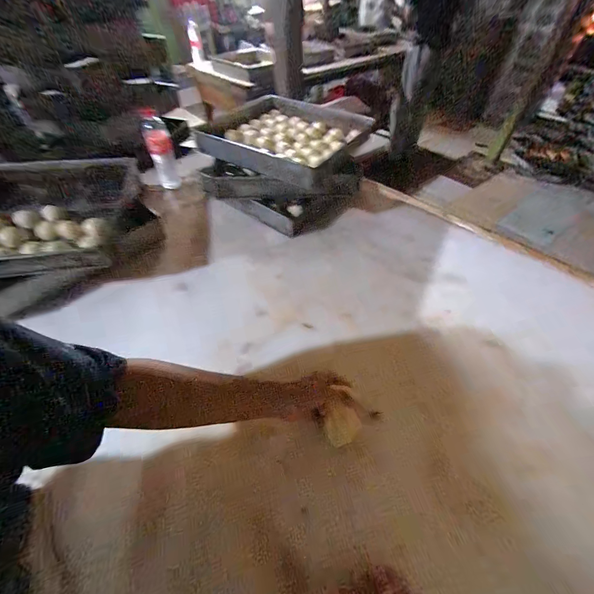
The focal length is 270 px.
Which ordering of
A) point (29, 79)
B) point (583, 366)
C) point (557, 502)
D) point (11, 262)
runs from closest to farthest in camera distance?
1. point (557, 502)
2. point (11, 262)
3. point (583, 366)
4. point (29, 79)

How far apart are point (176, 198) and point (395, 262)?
0.79 m

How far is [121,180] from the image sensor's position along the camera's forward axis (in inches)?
32.31

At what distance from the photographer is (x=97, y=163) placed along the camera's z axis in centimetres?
79.9

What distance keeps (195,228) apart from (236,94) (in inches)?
66.93

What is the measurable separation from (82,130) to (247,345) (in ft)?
3.41

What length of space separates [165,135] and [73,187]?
12.28 inches

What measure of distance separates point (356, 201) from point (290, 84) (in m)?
1.50

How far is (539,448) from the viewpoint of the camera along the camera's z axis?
444mm

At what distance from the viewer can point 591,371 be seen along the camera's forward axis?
0.63 m

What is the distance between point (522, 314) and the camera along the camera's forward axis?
0.74m

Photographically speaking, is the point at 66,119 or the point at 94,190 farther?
the point at 66,119

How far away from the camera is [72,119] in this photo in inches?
36.89

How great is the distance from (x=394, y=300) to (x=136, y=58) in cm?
143.4

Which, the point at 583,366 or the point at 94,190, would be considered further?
the point at 94,190

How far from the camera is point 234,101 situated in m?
2.12

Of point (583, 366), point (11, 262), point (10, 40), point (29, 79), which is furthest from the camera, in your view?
point (29, 79)

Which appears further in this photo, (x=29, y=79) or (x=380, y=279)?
(x=29, y=79)

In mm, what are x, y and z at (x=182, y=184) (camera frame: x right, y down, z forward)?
(-408, -400, 956)

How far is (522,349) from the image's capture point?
72.4 cm

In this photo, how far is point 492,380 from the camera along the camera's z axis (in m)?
0.52

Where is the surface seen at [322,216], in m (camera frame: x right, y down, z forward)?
(0.083, -0.263, 0.875)

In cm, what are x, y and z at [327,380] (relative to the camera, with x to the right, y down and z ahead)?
(5.0, 13.7, 44.4)
